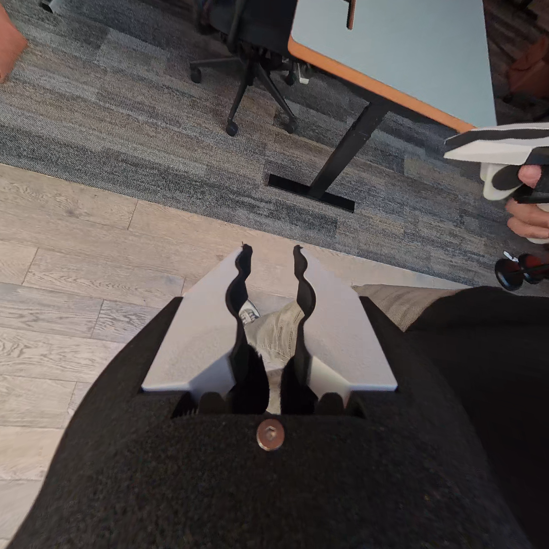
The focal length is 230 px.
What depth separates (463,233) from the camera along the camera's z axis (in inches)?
67.09

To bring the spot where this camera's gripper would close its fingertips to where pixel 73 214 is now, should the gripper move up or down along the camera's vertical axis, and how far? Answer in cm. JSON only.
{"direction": "up", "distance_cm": 26.0}

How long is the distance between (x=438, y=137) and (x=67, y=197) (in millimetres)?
2548

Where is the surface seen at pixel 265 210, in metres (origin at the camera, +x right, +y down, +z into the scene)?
(-0.050, -0.362, 1.312)

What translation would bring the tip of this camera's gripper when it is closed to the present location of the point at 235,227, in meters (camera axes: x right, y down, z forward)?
(-0.211, -0.238, 1.086)

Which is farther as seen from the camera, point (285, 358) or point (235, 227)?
point (235, 227)

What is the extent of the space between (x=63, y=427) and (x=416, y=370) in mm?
1299

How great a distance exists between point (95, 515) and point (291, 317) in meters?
0.555

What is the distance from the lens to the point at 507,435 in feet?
0.560

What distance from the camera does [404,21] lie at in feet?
2.603

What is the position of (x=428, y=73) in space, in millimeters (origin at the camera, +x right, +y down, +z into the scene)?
(512, -666, 764)

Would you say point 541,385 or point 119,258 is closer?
point 541,385

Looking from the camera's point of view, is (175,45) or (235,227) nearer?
(235,227)

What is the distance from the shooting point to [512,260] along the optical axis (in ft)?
5.710

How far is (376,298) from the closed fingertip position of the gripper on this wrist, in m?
0.307

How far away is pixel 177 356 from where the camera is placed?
0.071m

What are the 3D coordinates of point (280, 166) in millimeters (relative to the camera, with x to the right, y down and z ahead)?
(34, -660, 1409)

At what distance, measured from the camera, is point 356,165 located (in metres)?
1.574

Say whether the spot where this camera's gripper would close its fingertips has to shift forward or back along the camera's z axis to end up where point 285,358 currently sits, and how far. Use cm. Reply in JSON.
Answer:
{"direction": "forward", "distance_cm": 48.0}

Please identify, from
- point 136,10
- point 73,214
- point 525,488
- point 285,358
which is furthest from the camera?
point 136,10

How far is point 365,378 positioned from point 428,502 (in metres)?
0.027

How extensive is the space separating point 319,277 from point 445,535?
81 mm

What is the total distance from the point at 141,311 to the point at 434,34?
1.571 m

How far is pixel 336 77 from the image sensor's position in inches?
28.31

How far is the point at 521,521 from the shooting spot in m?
0.136

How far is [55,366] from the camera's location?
2.998ft

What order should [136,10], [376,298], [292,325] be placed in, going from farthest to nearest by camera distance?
[136,10] > [292,325] > [376,298]
